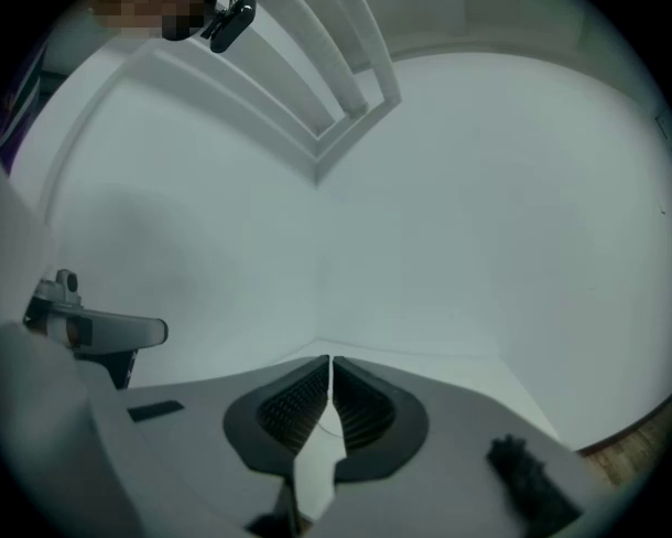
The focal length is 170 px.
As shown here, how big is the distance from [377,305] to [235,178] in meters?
0.705

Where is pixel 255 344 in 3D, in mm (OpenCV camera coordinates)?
(-273, 255, 498)

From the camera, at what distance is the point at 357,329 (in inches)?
27.76

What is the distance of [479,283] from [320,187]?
851 millimetres

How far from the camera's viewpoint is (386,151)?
2.236ft

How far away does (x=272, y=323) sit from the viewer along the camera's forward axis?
574 mm

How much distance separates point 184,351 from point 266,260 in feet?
1.236

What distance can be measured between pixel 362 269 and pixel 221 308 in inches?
21.44

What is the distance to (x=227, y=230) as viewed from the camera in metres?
0.439

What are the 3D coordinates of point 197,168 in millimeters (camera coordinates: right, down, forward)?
(-386, -287, 344)

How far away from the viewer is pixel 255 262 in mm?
525

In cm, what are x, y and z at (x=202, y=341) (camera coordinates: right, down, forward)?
(-35.8, 19.3, 35.0)

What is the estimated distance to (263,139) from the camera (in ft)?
1.788

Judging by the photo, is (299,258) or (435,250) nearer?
(435,250)

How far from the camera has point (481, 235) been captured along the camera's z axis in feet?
1.614

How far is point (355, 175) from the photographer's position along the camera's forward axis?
0.751 meters

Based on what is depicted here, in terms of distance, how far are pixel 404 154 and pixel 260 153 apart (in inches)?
24.06

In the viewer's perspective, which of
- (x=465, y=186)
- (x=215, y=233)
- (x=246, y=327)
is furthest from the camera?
(x=465, y=186)

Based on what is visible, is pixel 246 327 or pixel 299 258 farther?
pixel 299 258

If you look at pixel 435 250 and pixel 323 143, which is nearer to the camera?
pixel 435 250

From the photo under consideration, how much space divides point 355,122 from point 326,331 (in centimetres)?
114.1

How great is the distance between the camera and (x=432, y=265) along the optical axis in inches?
22.73

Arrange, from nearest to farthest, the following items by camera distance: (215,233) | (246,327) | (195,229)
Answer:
1. (195,229)
2. (215,233)
3. (246,327)
